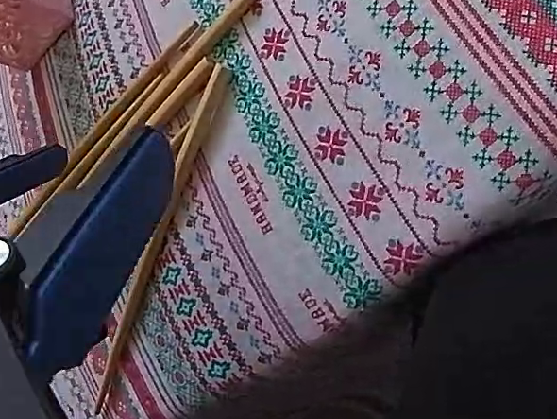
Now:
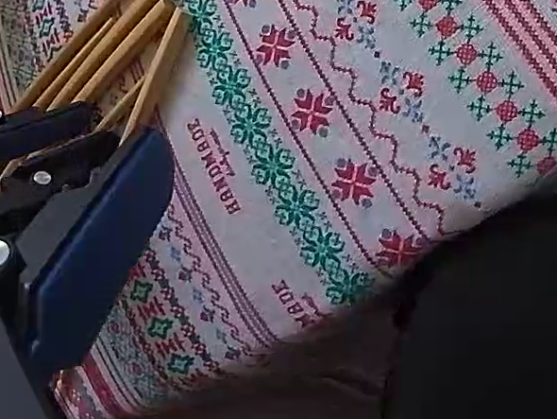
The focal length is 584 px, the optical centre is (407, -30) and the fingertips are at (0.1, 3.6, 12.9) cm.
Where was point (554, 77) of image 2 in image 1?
[526, 106]
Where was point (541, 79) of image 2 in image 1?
[515, 109]
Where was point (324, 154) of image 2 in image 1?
[341, 179]
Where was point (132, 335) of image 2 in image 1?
[177, 347]
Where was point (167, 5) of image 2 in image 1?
[209, 62]
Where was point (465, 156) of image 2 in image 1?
[455, 175]
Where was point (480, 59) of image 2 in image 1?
[465, 95]
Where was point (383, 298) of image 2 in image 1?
[395, 308]
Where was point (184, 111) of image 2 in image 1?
[225, 150]
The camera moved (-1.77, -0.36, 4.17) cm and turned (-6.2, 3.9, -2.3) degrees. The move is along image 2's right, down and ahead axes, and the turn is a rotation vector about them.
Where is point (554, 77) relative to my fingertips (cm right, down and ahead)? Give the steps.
In image 1: (526, 106)
Lens distortion: small
Without the rotation = (526, 106) rotated by (6.2, -3.9, 2.3) degrees = (479, 43)
Parallax in x = 479 - 554 = -75 px
Pixels from centre = 479 - 407 = 72 px
Depth = (focal length * move right - pixels from centre * move ahead) / parallax = (584 * (-1.77) - 72 * 4.17) / (-75) = (-1033.68 - 300.24) / (-75) = -1333.92 / (-75) = 17.8 cm
Right of the camera ≈ 4.6 cm
Down from the camera ≈ 3.3 cm
From the fingertips = (right, down, depth) - fingertips = (4.6, 3.3, 17.8) - (0.1, 3.6, 12.9) = (4.5, -0.3, 4.9) cm
Between the fingers? no
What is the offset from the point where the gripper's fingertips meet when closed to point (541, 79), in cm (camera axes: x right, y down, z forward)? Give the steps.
In image 1: (515, 109)
Lens distortion: small
Without the rotation = (515, 109) rotated by (6.2, -3.9, 2.3) degrees = (468, 46)
Parallax in x = 468 - 541 = -73 px
Pixels from centre = 468 - 407 = 61 px
Depth = (focal length * move right - pixels from centre * move ahead) / parallax = (584 * (-1.77) - 61 * 4.17) / (-73) = (-1033.68 - 254.37) / (-73) = -1288.05 / (-73) = 17.6 cm
Right of the camera ≈ 4.1 cm
Down from the camera ≈ 3.4 cm
From the fingertips = (right, down, depth) - fingertips = (4.1, 3.4, 17.6) - (0.1, 3.6, 12.9) = (4.0, -0.2, 4.7) cm
Between the fingers? no
